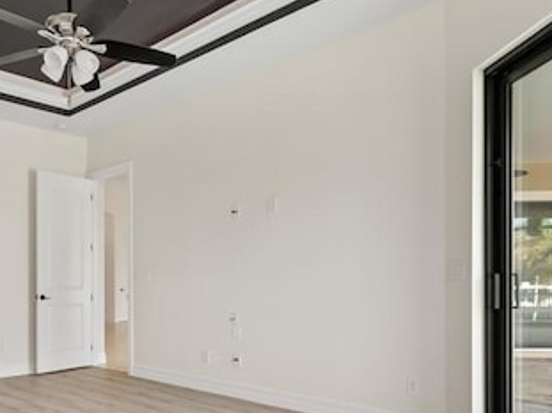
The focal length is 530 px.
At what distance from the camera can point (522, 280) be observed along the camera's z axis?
357 cm

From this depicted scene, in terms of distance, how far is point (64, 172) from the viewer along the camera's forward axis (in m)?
6.50

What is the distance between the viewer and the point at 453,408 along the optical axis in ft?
12.3

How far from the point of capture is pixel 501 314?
359cm

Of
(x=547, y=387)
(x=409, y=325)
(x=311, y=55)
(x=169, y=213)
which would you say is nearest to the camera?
(x=547, y=387)

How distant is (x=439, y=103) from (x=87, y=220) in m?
4.35

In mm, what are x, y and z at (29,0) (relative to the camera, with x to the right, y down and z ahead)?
(-1788, -1487, 3781)

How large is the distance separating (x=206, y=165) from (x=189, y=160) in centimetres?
28

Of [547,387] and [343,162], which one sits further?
[343,162]

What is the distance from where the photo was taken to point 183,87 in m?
5.44

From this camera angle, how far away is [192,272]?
5.49 metres

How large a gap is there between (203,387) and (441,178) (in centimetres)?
295

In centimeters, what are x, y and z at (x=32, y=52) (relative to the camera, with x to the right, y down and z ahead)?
(-144, -91, 306)

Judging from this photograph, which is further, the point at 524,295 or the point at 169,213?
the point at 169,213

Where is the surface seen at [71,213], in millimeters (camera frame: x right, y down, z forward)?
(-2555, 75, 6355)

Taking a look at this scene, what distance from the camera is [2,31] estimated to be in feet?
13.9

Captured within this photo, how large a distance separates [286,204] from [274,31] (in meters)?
1.41

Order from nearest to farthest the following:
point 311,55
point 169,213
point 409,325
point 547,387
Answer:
point 547,387 < point 409,325 < point 311,55 < point 169,213

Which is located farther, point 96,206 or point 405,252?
point 96,206

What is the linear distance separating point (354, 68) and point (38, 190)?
3736 mm

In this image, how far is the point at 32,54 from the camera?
310 cm

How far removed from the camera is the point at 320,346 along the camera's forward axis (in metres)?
4.48

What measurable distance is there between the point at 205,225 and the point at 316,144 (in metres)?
1.44
